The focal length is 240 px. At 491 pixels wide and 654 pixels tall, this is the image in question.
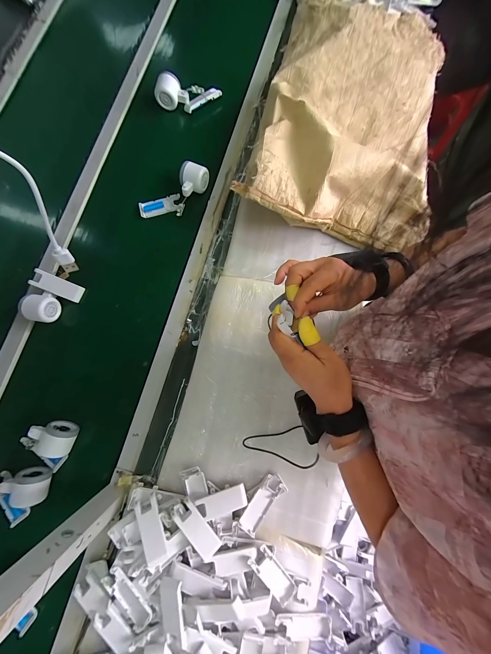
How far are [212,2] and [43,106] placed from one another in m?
0.747

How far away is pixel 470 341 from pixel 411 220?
0.435 metres

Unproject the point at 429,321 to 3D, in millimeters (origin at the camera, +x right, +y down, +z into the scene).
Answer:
(189, -5, 246)

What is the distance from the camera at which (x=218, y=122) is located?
27.36 inches

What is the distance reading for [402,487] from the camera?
0.719 feet

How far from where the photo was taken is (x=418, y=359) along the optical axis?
238 millimetres

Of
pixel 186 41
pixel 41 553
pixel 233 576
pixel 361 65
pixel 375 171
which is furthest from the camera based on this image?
pixel 186 41

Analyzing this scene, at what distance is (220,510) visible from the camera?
1.484 feet

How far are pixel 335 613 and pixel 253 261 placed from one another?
33.77 inches

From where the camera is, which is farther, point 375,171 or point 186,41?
point 186,41

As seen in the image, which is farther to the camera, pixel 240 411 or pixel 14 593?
pixel 240 411

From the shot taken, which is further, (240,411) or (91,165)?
(91,165)

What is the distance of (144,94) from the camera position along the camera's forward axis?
61.5 cm

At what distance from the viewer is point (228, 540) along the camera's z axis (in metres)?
0.443

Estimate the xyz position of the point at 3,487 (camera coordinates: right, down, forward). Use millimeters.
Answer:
(-472, 312, 468)

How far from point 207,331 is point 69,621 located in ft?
1.980

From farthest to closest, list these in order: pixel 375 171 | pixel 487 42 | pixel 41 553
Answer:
pixel 487 42 > pixel 375 171 > pixel 41 553

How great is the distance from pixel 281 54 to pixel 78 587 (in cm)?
133.7

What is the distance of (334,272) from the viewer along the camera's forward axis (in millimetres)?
283

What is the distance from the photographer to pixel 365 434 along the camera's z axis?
0.894 feet

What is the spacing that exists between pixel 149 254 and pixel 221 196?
0.750 feet

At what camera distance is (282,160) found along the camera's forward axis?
1.582 feet

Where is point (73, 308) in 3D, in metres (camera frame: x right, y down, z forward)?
(-0.411, -0.045, 0.573)
